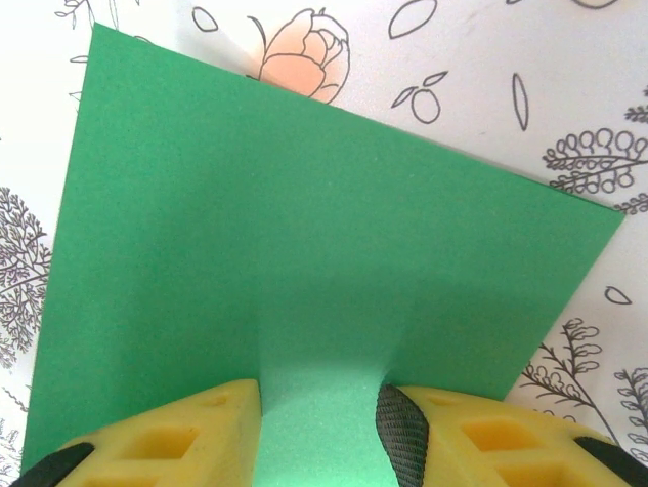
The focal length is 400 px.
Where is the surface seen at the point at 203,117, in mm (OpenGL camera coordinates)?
(-25, 26, -82)

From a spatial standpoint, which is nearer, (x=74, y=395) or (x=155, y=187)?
(x=155, y=187)

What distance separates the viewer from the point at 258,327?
0.307 feet

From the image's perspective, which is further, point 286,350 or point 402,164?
point 286,350

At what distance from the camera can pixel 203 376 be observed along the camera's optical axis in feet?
0.342

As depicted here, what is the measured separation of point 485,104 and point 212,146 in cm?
5.3

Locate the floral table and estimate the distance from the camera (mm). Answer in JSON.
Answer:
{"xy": [570, 58], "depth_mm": 58}

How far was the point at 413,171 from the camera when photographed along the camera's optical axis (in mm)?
71

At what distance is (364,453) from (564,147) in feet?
0.264

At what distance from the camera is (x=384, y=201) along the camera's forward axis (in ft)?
0.245

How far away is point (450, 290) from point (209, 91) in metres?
0.061

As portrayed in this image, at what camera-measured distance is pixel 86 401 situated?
0.128 metres

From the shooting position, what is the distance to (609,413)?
0.238 feet

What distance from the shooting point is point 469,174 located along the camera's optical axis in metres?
0.068

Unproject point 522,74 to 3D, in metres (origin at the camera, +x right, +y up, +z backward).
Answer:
(0.030, 0.026, -0.060)

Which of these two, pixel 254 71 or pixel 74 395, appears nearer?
pixel 254 71

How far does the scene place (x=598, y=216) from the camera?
6.2cm
